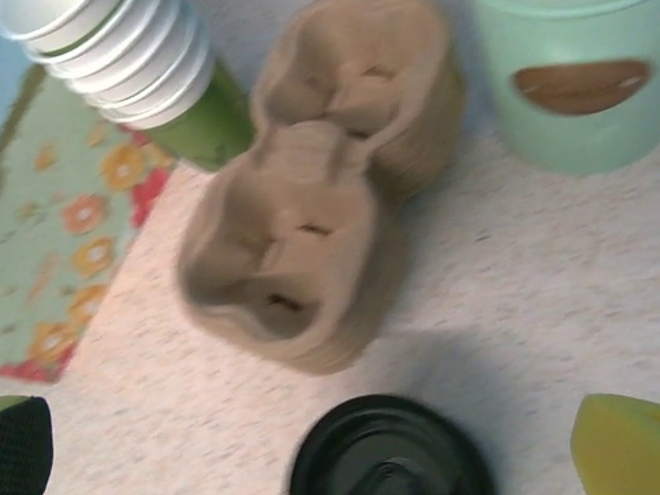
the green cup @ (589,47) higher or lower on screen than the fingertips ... Higher
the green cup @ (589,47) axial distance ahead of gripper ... 6.5 inches
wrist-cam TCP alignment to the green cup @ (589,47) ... Right: 4.7 inches, then up: 1.6 inches
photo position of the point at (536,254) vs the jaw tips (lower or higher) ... Higher
